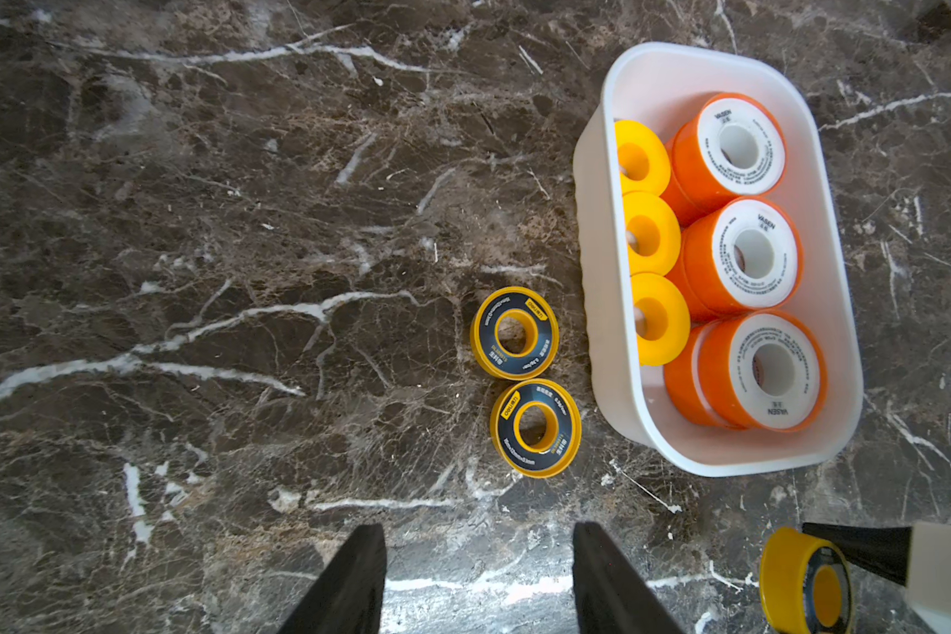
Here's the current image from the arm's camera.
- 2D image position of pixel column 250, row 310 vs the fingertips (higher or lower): higher
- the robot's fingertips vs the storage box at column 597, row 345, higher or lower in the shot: lower
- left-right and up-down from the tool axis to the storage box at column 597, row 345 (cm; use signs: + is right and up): (7.8, -2.8)
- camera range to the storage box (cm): 23.9
